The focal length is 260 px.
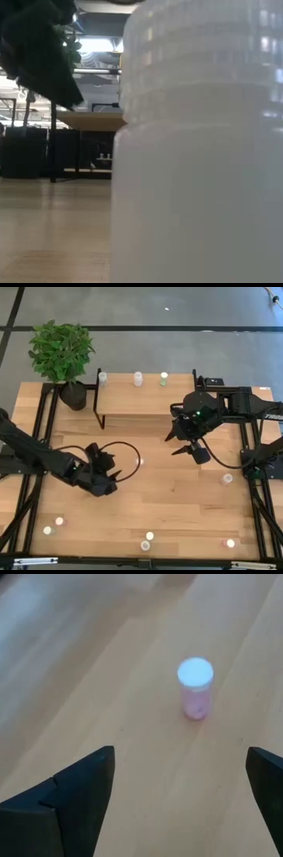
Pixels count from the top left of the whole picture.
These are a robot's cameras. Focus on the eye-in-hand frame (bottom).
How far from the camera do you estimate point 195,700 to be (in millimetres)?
205

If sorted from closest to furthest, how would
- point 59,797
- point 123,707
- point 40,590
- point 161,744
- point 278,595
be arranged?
point 59,797 → point 161,744 → point 123,707 → point 278,595 → point 40,590

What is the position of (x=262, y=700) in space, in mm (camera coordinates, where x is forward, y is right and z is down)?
(233, 114, -15)

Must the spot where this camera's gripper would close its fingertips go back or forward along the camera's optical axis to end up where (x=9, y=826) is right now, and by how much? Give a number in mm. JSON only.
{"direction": "back", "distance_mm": 63}

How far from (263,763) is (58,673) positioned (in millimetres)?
258

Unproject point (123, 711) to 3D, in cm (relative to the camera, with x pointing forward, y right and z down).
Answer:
(25.6, -1.8, -0.4)

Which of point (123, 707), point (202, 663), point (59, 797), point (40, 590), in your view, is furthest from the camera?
point (40, 590)

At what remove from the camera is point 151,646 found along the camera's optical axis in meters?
0.29

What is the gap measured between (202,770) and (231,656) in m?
0.13

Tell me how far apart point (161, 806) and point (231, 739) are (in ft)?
0.28

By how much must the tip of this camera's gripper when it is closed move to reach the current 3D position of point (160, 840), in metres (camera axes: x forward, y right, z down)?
(0.088, -0.002, 0.077)

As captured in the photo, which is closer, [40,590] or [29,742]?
[29,742]

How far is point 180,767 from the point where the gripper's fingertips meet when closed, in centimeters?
11.5

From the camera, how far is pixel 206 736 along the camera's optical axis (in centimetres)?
22.8

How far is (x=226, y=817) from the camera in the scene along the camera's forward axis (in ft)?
0.64

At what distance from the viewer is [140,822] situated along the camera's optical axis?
0.673ft

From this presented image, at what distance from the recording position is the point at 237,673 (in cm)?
25.1

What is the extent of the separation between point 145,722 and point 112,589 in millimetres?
211

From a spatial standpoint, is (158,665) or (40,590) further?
(40,590)

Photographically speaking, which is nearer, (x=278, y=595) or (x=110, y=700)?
(x=110, y=700)

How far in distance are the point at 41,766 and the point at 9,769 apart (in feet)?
0.11

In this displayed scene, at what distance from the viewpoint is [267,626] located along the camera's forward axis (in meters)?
0.27

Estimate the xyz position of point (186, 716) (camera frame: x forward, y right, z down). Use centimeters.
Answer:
(24.1, 4.3, 0.1)

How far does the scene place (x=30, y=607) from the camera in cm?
36.4

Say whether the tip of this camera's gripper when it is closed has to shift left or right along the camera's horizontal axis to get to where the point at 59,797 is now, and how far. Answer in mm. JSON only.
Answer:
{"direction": "left", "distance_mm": 38}

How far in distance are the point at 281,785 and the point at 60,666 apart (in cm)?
27.4

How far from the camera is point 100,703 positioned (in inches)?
10.47
